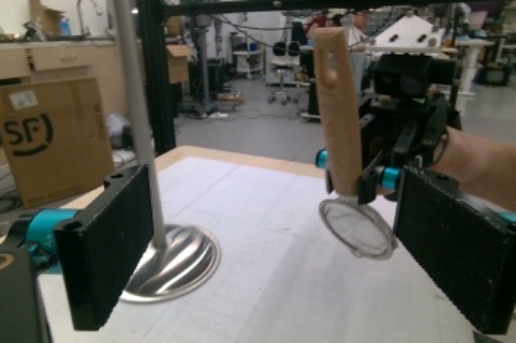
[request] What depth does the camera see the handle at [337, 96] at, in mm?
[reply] 186 mm
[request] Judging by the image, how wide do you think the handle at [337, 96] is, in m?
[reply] 0.02 m
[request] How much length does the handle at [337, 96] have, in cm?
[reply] 11 cm
